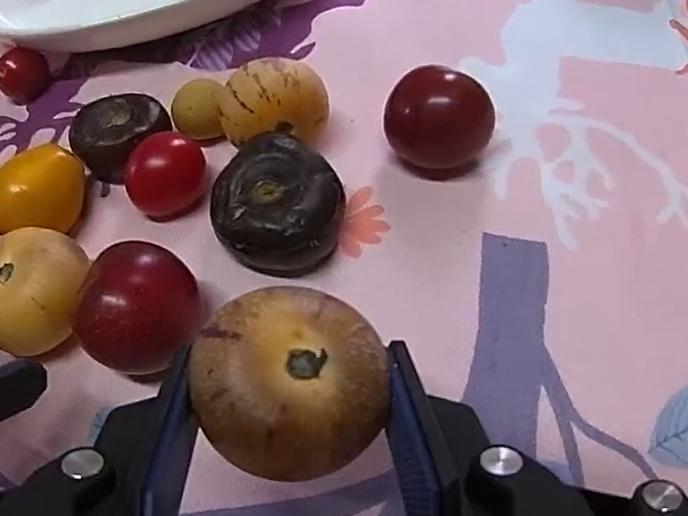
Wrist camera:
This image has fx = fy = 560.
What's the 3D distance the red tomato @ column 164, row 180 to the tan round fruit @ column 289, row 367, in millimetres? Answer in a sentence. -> In the real scene, the red tomato @ column 164, row 180 and the tan round fruit @ column 289, row 367 are separated by 115 mm, point to point.
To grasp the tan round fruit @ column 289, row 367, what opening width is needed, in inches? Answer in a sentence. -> The width of the tan round fruit @ column 289, row 367 is 1.5 in.
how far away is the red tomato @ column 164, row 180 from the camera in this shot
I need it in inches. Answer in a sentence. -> From the viewpoint of this photo, the red tomato @ column 164, row 180 is 7.7 in away.
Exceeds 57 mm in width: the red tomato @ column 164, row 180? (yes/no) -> No.
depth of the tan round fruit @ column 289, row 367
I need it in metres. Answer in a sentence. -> In camera coordinates, the tan round fruit @ column 289, row 367 has a depth of 0.100 m.
